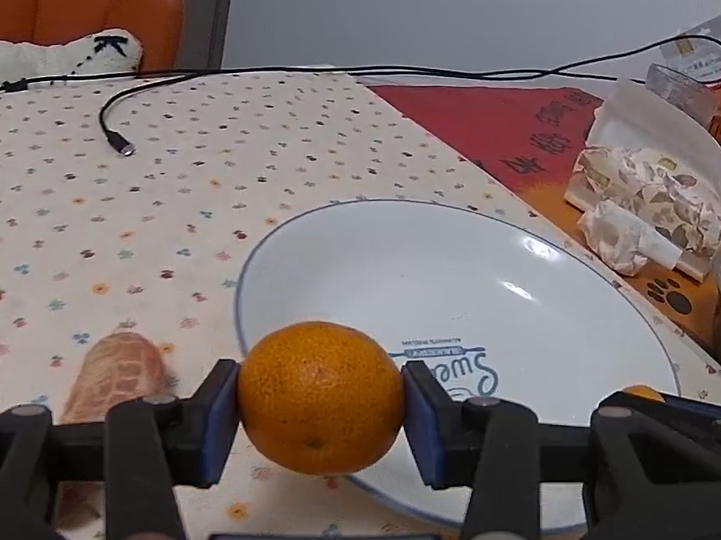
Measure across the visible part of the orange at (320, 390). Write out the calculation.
Real span ≈ 3.7 cm
Edge pixels: (320, 321), (320, 474)
Apparent span = 474 - 321 = 153 px
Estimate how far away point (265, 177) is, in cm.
40.7
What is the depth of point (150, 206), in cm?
34.7
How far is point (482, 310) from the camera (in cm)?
31.1
